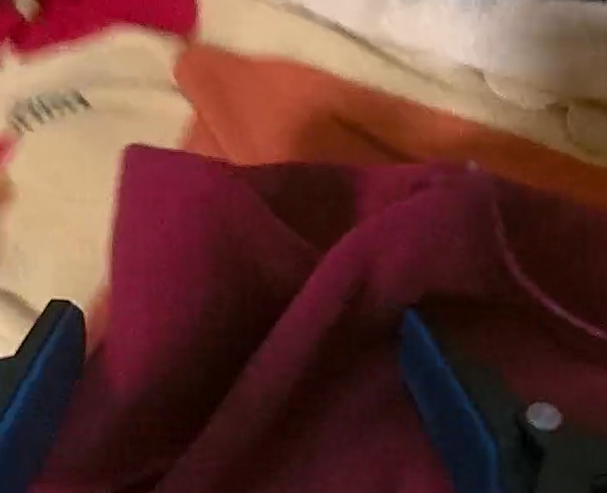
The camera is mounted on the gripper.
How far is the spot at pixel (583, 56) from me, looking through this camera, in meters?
0.162 m
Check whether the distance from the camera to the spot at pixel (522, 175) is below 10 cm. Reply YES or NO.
NO
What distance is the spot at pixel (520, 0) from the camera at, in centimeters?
16.6 cm
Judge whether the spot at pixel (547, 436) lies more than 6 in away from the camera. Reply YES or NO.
NO
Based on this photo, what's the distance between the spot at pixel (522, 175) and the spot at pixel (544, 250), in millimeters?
47 mm
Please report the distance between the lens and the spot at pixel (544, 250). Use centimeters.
13.6 cm
